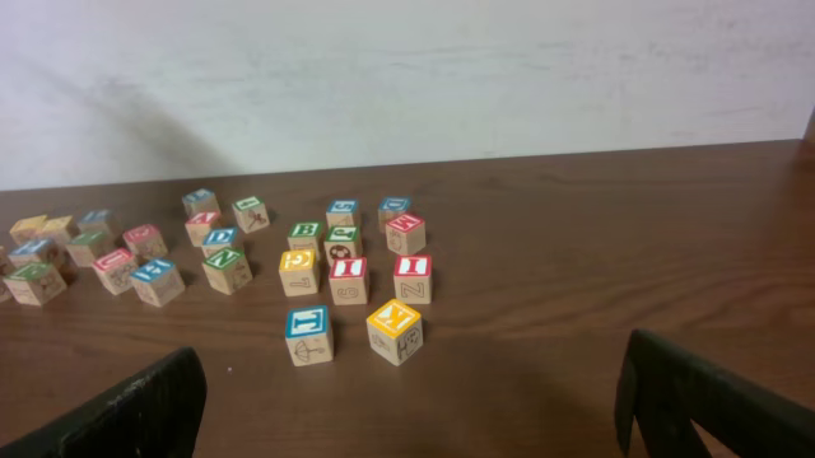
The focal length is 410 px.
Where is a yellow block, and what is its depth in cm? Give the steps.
Position in the image: (395, 317)
Edge pixels: (380, 330), (407, 306)
Size in pixels = sqrt((407 - 380)**2 + (330 - 306)**2) = 36 px
Actual size ~ 2.8 cm
Distance from the camera = focal length * actual size / size in pixels = 410 * 2.8 / 36 = 31.9 cm
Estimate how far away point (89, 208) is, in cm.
57.8
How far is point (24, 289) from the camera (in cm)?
38.7
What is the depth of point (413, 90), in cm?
57.2
